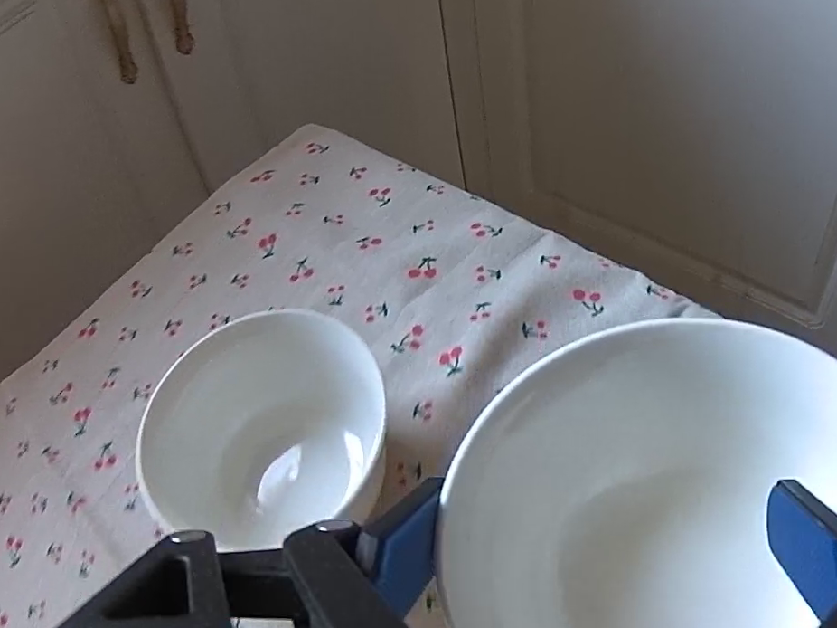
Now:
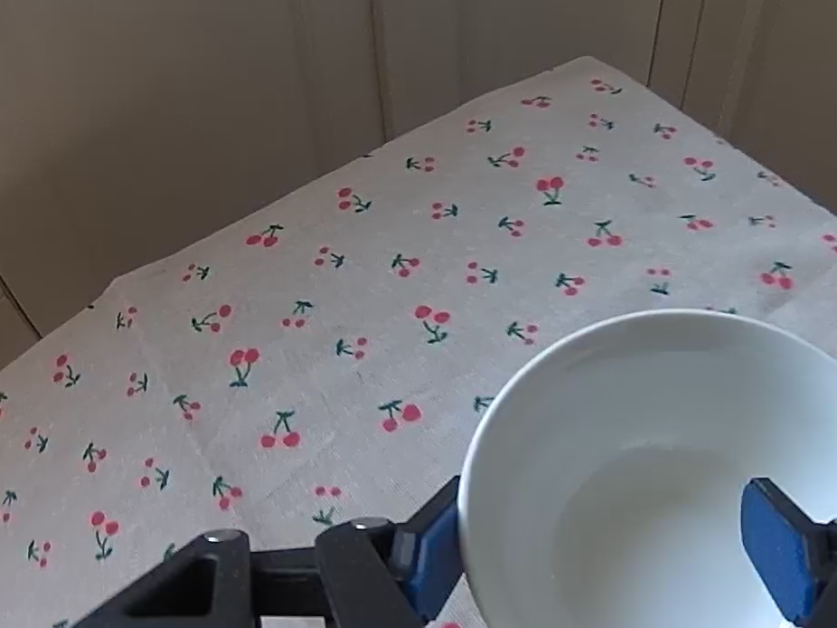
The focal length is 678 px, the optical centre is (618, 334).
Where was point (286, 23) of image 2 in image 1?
[108, 146]
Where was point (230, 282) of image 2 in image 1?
[73, 368]
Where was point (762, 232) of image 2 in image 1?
[421, 236]
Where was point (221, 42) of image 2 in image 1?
[62, 176]
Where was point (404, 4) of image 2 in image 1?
[201, 104]
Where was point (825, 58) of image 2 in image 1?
[584, 45]
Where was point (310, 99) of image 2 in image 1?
[145, 201]
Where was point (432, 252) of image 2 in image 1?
[189, 314]
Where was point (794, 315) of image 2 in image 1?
[433, 297]
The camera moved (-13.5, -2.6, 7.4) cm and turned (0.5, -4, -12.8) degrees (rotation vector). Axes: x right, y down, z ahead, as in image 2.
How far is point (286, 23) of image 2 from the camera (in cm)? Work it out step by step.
In image 1: (108, 146)
Lens distortion: too large to triangulate
Depth ~ 45.0 cm
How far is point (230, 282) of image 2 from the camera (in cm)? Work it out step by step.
In image 1: (73, 368)
Lens distortion: too large to triangulate
Depth ~ 24.7 cm
